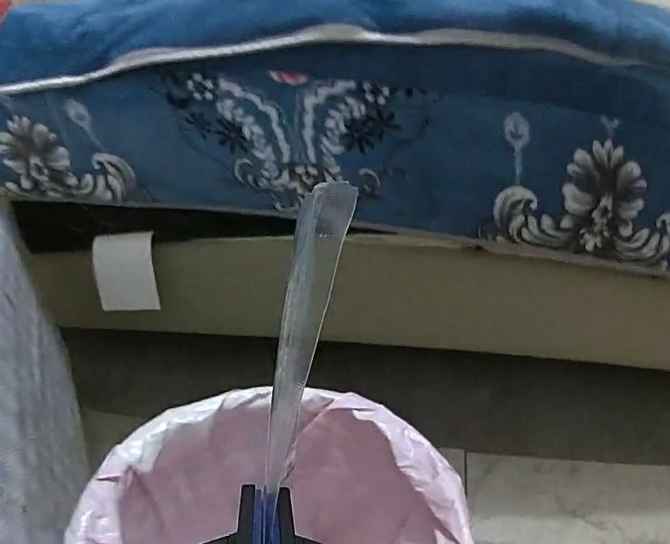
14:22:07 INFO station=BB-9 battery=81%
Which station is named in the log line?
BB-9
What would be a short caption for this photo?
Gripper holding a clear strip over a bin
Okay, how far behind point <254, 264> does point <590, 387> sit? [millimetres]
174 millimeters more distance.
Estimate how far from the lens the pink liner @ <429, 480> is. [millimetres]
Its depth is about 321 millimeters.
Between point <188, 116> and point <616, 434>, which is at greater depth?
My answer is point <616, 434>.
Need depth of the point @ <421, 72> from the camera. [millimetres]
Its depth is about 410 millimeters.
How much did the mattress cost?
The photo can't tell me what the mattress cost.
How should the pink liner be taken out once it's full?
Gather its top edges together and lift it slowly so that it doesn't tear or spill.
